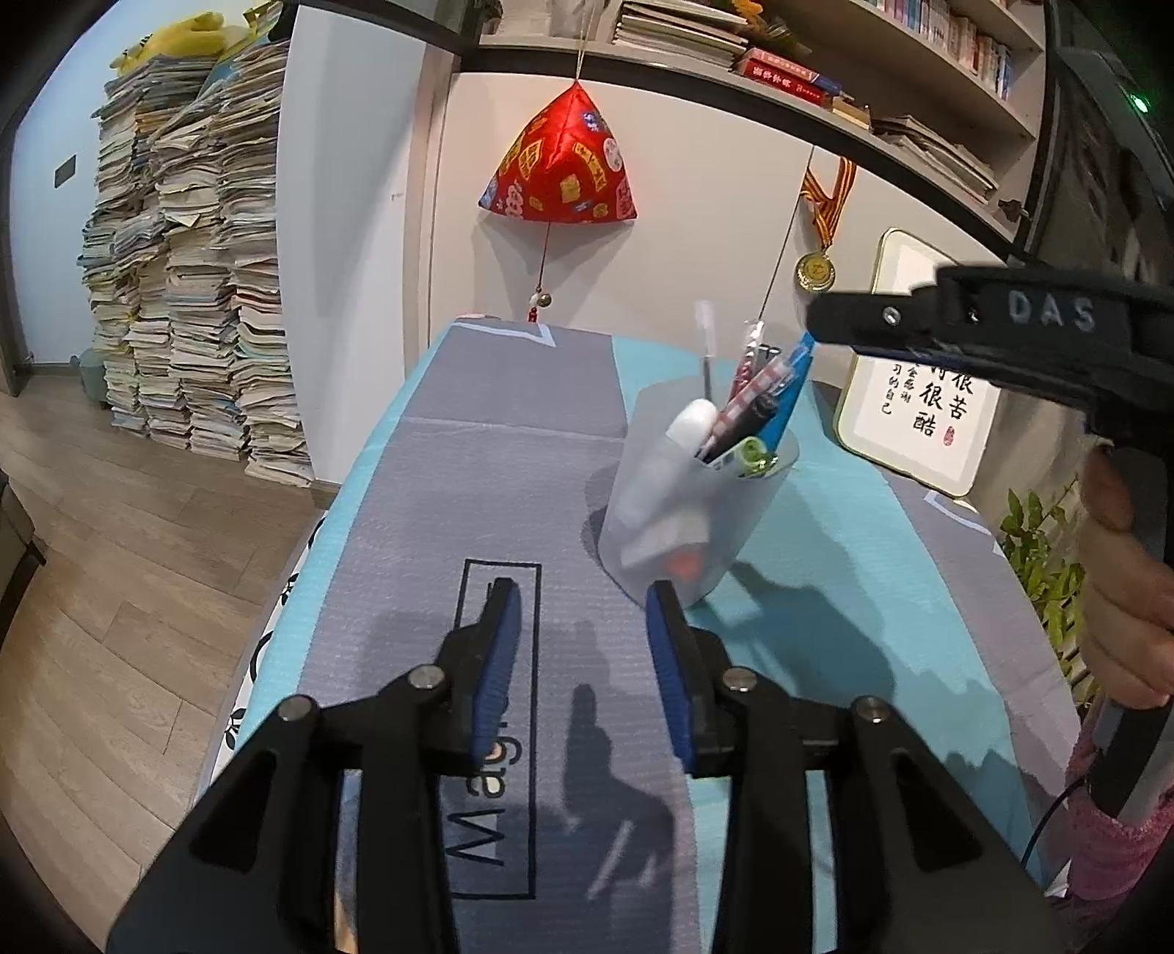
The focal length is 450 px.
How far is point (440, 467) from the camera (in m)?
0.267
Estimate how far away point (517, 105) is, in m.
0.442
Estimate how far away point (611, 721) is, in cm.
17.0
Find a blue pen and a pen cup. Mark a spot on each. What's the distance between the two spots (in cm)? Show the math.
Blue pen: pixel (800, 356), depth ≈ 17.8 cm
Pen cup: pixel (679, 518), depth ≈ 18.1 cm
Difference across the image ≈ 9.0 cm
Depth difference = 18.1 - 17.8 = 0.3 cm
Total distance = sqrt(difference across the image^2 + depth difference^2) = sqrt(9.0^2 + 0.3^2) = 9.0 cm
